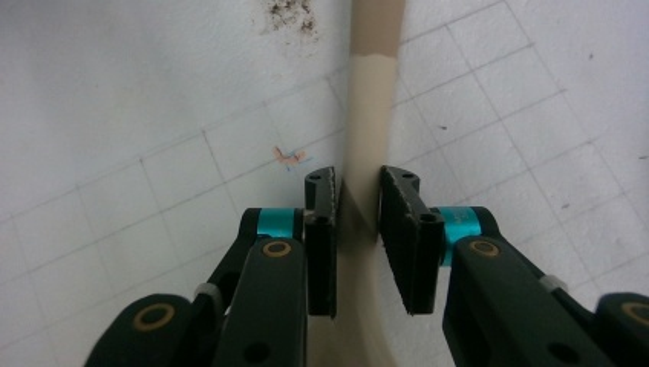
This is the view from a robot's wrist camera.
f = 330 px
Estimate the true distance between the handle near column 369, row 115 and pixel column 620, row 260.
Taking depth into account, the handle near column 369, row 115 and pixel column 620, row 260 are 9.2 cm apart.
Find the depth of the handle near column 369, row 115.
The depth of the handle near column 369, row 115 is 10.2 cm.
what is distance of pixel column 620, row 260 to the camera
The camera is separated from pixel column 620, row 260 by 10.5 cm.
